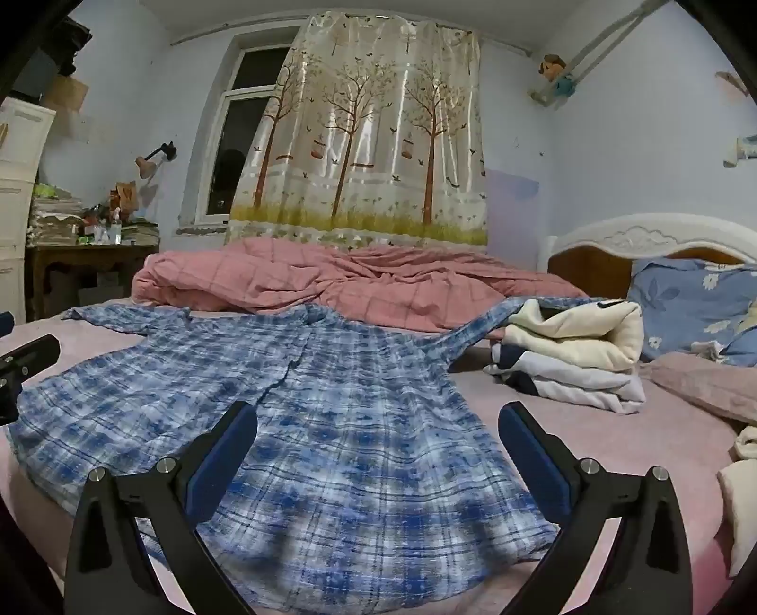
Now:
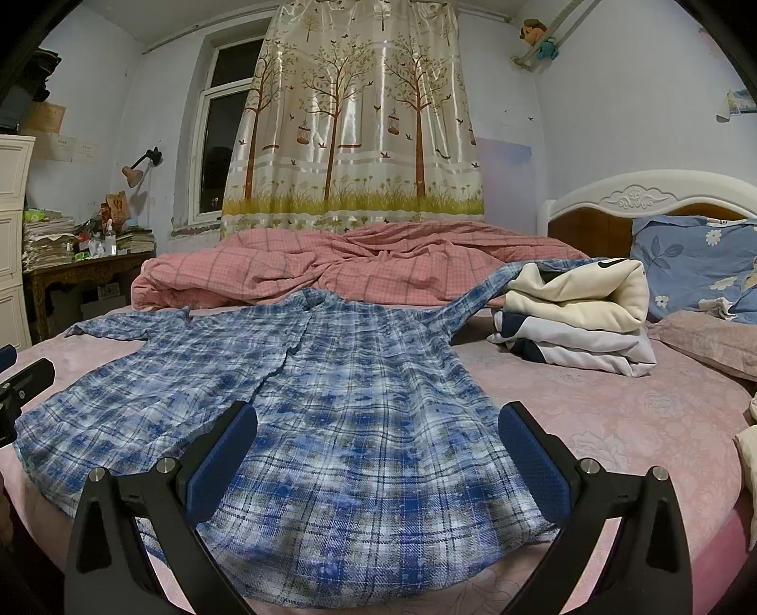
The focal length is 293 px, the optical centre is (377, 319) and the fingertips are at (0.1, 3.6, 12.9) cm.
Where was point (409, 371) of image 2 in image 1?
[409, 395]
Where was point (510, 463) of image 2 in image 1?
[506, 486]
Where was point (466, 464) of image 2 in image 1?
[465, 486]
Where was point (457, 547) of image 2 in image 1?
[457, 562]
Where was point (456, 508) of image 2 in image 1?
[456, 526]
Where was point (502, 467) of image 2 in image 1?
[499, 490]
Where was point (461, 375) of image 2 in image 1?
[458, 403]
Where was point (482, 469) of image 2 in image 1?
[480, 491]
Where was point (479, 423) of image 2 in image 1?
[478, 449]
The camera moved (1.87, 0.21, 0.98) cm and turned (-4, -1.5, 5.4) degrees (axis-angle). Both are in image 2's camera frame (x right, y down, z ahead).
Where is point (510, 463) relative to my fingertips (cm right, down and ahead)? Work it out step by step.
Match in image 1: (506, 486)
Lens distortion: too large to triangulate
Depth by eye ≈ 16.6 cm
Right of the camera ≈ 9.0 cm
Down from the camera ≈ 9.8 cm
From the fingertips = (right, down, depth) - fingertips = (9.0, 9.8, 16.6) - (0.1, 3.6, 12.9) = (8.9, 6.2, 3.7) cm
Between the fingers? no
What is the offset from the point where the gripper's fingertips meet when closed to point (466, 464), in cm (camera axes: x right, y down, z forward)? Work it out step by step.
Match in image 1: (465, 486)
Lens distortion: too large to triangulate
Depth by eye ≈ 17.9 cm
Right of the camera ≈ 6.2 cm
Down from the camera ≈ 10.1 cm
From the fingertips = (right, down, depth) - fingertips = (6.2, 10.1, 17.9) - (0.1, 3.6, 12.9) = (6.1, 6.5, 5.0) cm
Between the fingers? no
